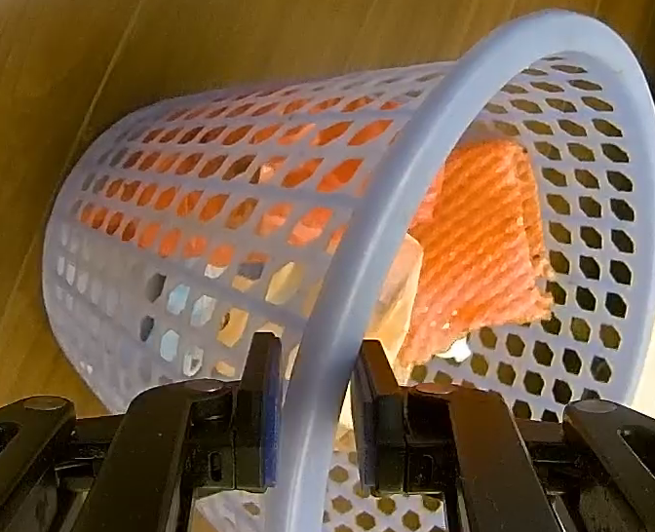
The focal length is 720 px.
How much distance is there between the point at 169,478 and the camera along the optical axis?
73 millimetres

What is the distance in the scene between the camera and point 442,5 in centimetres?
47.1

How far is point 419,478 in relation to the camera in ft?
0.319

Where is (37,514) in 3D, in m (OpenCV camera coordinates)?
(-0.031, 0.028, 0.072)

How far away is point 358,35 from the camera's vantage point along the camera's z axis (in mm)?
424

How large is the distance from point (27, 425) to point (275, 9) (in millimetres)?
330

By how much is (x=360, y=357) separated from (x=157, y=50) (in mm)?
253

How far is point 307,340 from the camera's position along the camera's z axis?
0.127 m

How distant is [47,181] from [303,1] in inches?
6.89

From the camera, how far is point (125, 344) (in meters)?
0.208

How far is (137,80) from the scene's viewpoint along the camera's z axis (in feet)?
1.078

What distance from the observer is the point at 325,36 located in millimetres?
405

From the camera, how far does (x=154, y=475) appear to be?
0.073 metres

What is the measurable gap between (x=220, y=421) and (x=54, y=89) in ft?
0.813

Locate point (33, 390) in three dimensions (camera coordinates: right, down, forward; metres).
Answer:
(-0.147, 0.065, 0.340)

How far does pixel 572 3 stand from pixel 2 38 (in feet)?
1.682

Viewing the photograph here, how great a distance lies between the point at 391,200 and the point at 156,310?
88 millimetres

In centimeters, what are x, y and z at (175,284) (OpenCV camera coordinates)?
(-3.9, 0.5, 18.5)
